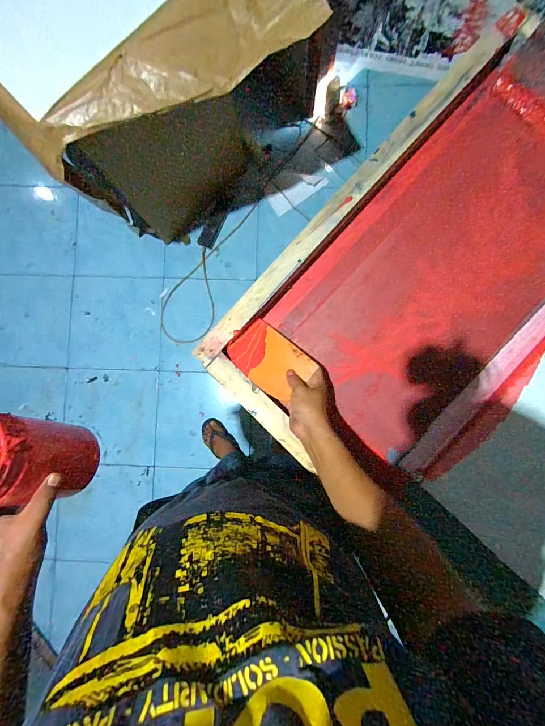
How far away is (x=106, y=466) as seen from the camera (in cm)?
135.1

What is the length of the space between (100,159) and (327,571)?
1451 mm

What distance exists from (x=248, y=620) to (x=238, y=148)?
1502 millimetres

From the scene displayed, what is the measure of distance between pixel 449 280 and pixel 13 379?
1612mm

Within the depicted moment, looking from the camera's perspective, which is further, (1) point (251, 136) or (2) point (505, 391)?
(1) point (251, 136)

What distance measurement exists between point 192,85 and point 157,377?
3.241 feet

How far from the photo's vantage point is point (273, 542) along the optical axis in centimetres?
29.3

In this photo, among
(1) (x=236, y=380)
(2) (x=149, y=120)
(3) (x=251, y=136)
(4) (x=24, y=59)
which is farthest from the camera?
(3) (x=251, y=136)

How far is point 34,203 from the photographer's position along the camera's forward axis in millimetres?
1361

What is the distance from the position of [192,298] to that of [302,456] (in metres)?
1.018

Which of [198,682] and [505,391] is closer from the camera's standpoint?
[198,682]

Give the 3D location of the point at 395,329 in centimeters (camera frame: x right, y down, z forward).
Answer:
(22.5, -6.2, 59.1)

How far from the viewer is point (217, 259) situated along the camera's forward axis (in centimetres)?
136.5

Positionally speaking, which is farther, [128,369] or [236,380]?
[128,369]

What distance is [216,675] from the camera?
7.76 inches

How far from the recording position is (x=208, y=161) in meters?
1.266

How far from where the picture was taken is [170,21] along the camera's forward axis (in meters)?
0.654

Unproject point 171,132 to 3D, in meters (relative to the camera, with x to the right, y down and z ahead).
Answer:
(-0.367, -0.841, 1.181)

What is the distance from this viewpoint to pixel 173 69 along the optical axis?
650 mm

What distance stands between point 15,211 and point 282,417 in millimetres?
1584

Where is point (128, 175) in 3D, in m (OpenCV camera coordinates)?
(-0.547, -0.711, 1.227)

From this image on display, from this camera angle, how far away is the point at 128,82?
0.652 meters

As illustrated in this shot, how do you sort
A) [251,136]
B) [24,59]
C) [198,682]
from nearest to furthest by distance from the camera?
1. [198,682]
2. [24,59]
3. [251,136]
